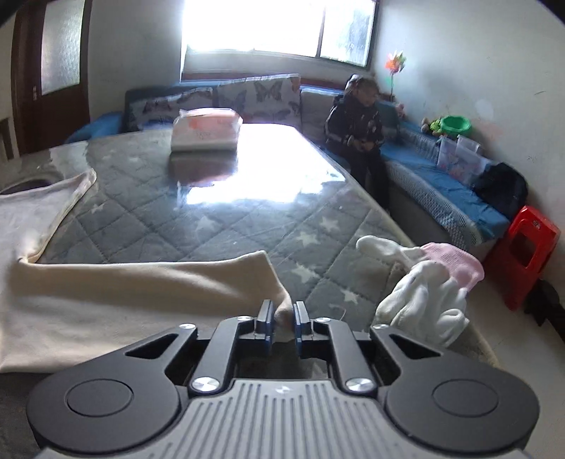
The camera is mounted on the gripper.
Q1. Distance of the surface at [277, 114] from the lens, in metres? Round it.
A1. 1.75

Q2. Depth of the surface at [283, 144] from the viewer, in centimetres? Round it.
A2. 49

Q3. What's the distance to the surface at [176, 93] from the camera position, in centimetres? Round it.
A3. 155

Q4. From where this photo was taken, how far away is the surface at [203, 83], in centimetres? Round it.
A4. 159

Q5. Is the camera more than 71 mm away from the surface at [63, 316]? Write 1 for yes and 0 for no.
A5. 1

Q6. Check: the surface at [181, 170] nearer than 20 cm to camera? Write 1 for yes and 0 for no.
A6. 0

